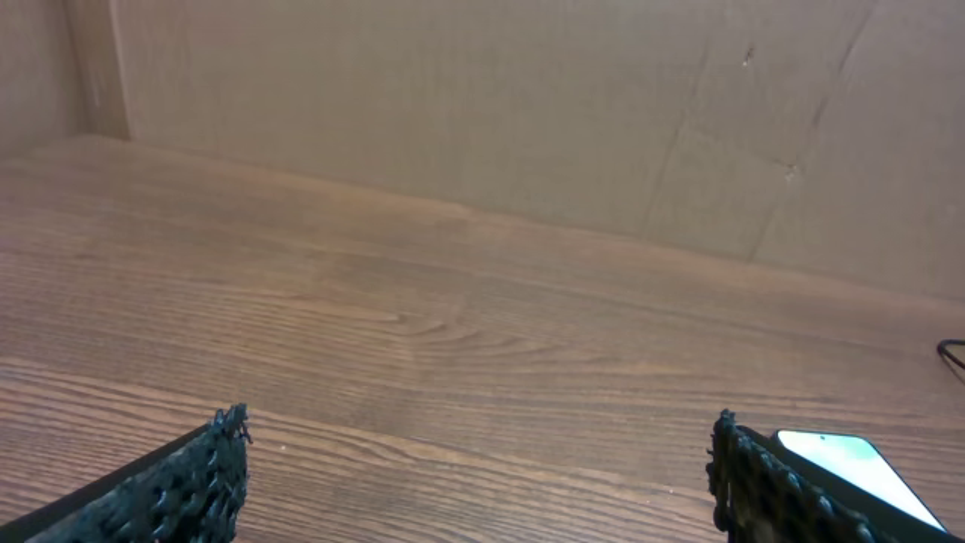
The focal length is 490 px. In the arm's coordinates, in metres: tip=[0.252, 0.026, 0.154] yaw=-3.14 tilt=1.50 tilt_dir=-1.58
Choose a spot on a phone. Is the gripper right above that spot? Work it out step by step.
Phone: at (845, 459)
Where the gripper would land: below the image
Error right in the image ≈ 0.280 m
Error up in the image ≈ 0.161 m
Image right, in the arm's axes = (cos(yaw), sin(yaw)) = (cos(-3.14), sin(-3.14)) = (-1.000, -0.002)
Image up, in the arm's axes = (-sin(yaw), cos(yaw)) = (0.002, -1.000)
Move = error right × image right + error up × image up = 0.280 × (-1.000, -0.002) + 0.161 × (0.002, -1.000) = (-0.280, -0.162) m
Goal = tip + move = (0.252, 0.026) + (-0.280, -0.162) = (-0.028, -0.136) m
Distance to move = √((-0.280)² + (-0.162)²) = 0.323 m
Lined up (within 0.02 m)? 0.323 ≥ 0.02, so no
